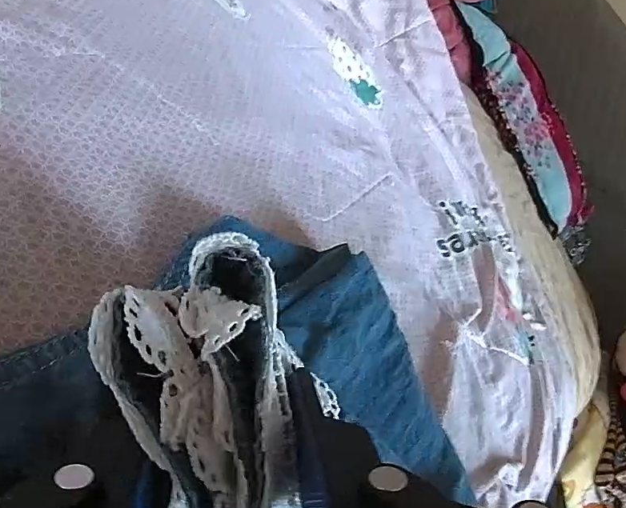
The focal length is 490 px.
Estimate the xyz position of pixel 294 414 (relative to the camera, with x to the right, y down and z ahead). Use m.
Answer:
(-0.003, 0.033, 0.098)

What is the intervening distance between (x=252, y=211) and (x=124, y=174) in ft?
0.224

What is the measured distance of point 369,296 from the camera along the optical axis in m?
0.213

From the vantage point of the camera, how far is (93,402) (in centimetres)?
10.7

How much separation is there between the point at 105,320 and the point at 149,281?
0.062 meters

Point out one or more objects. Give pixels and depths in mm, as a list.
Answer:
- strawberry bedsheet [84, 142]: 161 mm

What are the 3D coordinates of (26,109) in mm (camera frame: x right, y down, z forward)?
(-98, -52, 145)

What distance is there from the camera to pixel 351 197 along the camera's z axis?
0.315 meters

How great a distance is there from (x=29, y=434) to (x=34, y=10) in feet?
0.567

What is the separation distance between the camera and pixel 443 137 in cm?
52.5

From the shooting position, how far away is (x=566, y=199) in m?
1.112

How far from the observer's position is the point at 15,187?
13.1 centimetres

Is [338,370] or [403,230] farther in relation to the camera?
[403,230]

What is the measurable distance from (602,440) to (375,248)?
86.4 cm

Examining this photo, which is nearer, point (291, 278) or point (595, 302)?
point (291, 278)

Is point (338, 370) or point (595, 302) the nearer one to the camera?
point (338, 370)

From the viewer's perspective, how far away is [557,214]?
1.093 m

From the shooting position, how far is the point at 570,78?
137.9 cm
